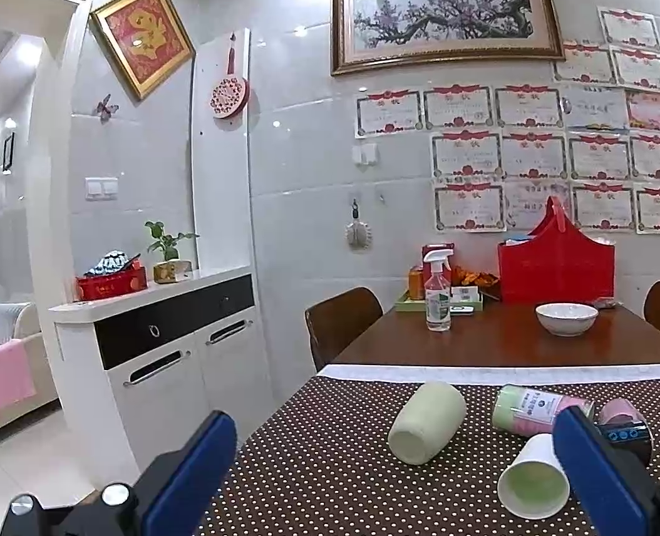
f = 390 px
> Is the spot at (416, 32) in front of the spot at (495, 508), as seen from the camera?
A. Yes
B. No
B
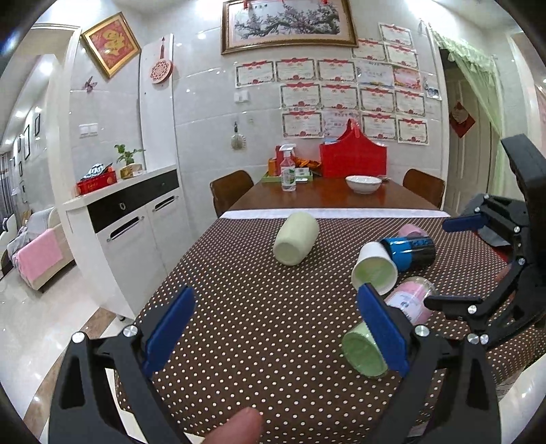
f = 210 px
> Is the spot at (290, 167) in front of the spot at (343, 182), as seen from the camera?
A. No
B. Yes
B
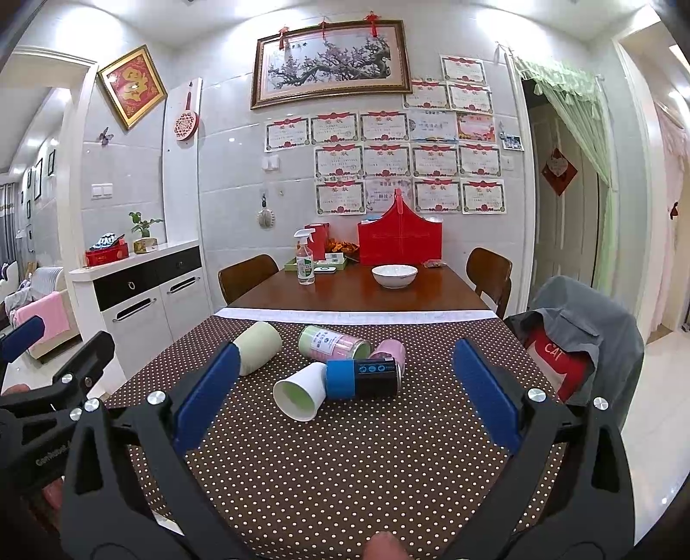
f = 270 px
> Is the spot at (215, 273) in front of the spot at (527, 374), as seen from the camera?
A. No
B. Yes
A
